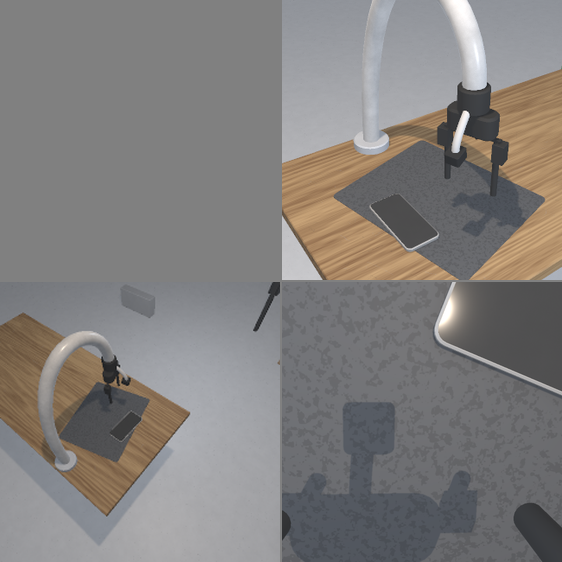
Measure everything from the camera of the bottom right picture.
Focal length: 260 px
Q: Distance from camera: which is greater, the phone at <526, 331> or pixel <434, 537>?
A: Pixel <434, 537>
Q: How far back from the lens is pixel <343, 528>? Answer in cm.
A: 20.0 cm
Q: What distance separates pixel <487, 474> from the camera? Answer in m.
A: 0.197 m
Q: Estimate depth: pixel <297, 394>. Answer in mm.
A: 176 mm
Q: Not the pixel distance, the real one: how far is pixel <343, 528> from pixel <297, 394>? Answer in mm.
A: 106 mm
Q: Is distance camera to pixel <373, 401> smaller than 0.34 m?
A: Yes
